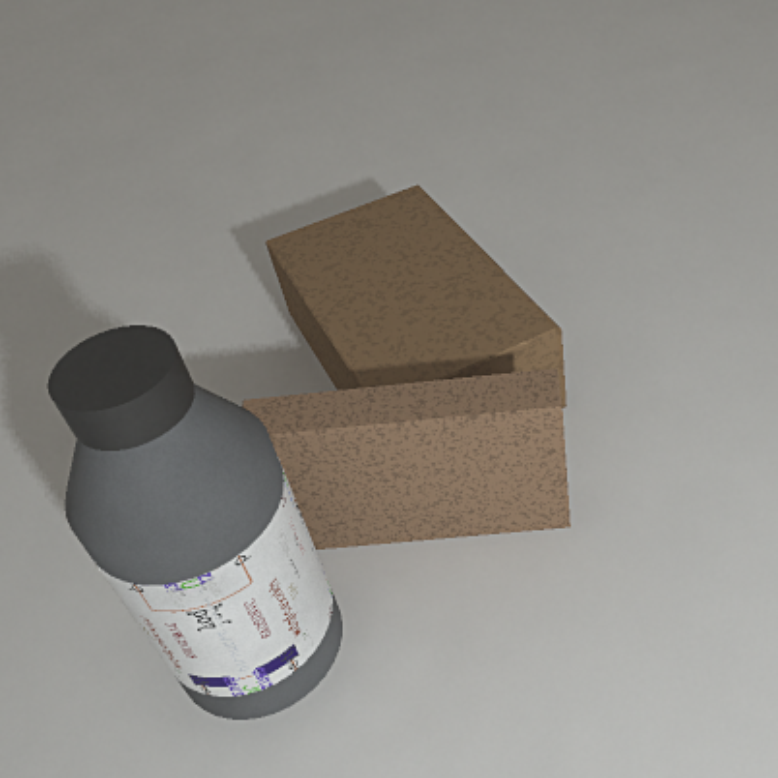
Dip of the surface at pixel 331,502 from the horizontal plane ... 90°
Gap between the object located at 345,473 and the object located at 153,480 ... 0.8 centimeters
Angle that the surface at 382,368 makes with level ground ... 0°
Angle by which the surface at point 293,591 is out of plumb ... 0°
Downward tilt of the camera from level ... 42°
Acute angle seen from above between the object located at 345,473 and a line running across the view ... 3°
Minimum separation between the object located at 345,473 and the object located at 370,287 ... 0.8 centimeters
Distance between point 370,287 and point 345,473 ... 9.6 centimeters
